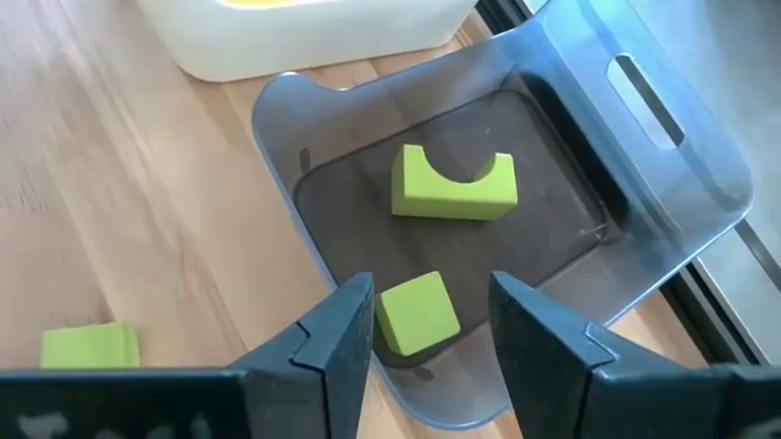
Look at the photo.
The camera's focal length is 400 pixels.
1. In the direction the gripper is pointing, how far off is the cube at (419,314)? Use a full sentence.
Projected onto the approach axis, the distance from the fingertips to the cube at (419,314) comes to 5.8 centimetres.
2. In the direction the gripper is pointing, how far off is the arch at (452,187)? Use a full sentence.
Projected onto the approach axis, the distance from the fingertips to the arch at (452,187) comes to 9.9 centimetres.
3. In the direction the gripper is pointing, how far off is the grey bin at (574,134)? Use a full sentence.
Projected onto the approach axis, the distance from the fingertips to the grey bin at (574,134) comes to 16.5 centimetres.
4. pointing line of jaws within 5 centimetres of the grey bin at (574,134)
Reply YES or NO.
NO
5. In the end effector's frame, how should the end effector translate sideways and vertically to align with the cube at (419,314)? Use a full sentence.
Move the gripper 0.1 centimetres to the left and 4.7 centimetres down.
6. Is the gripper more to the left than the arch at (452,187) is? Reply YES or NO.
YES
